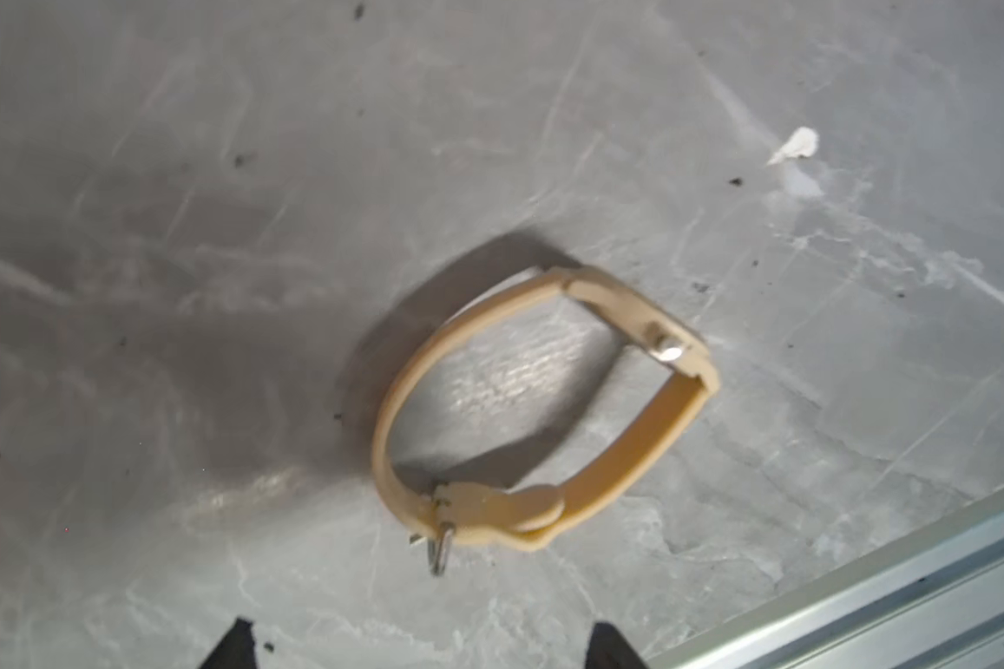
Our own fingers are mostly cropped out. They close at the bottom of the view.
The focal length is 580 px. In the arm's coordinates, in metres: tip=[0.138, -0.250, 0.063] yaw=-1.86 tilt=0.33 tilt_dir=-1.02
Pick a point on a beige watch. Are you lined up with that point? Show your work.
Beige watch: at (465, 514)
Going straight down, the gripper lands at: (387, 516)
Offset right in the image ≈ 0.017 m
Offset up in the image ≈ 0.003 m
Image right, in the arm's axes = (cos(yaw), sin(yaw)) = (cos(-1.86), sin(-1.86)) = (-0.285, -0.958)
Image up, in the arm's axes = (-sin(yaw), cos(yaw)) = (0.958, -0.285)
Move = offset right × image right + offset up × image up = 0.017 × (-0.285, -0.958) + 0.003 × (0.958, -0.285) = (-0.002, -0.017) m
Target = tip + move = (0.138, -0.250) + (-0.002, -0.017) = (0.136, -0.267) m
Length of the move = √((-0.002)² + (-0.017)²) = 0.017 m
Lined up (within 0.02 m)? 0.017 < 0.02, so yes
